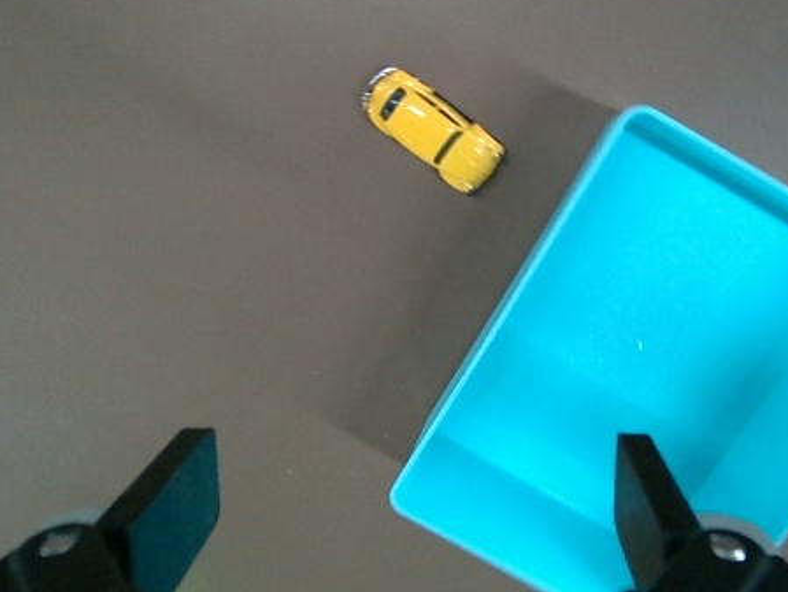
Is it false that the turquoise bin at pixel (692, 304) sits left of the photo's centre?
yes
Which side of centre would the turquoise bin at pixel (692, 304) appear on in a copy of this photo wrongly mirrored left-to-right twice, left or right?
right
